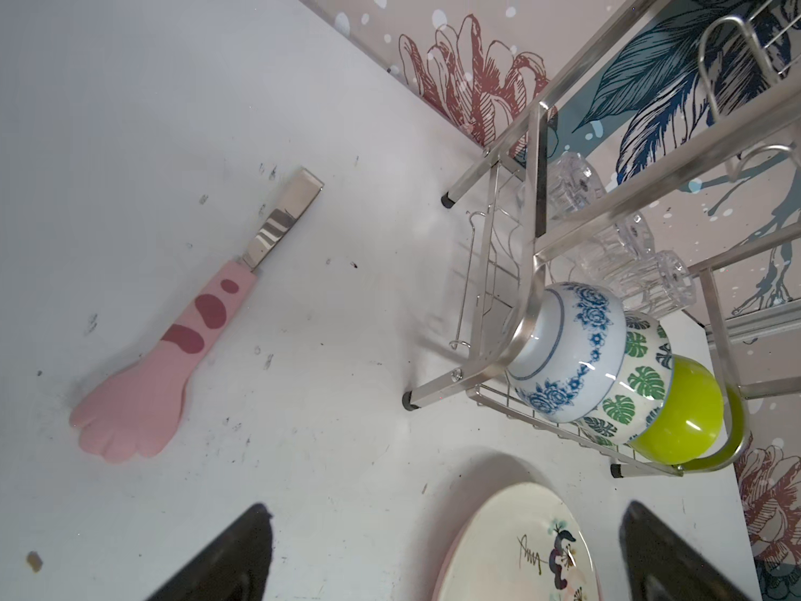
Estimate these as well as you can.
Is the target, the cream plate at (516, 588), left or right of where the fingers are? Right.
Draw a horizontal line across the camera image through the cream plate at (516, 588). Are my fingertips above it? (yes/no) Yes.
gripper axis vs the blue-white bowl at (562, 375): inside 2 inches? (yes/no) No.
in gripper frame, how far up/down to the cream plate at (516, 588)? 10.1 inches down.
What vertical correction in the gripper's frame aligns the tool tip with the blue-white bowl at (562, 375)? 2.8 inches down.
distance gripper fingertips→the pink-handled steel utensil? About 7.9 inches.
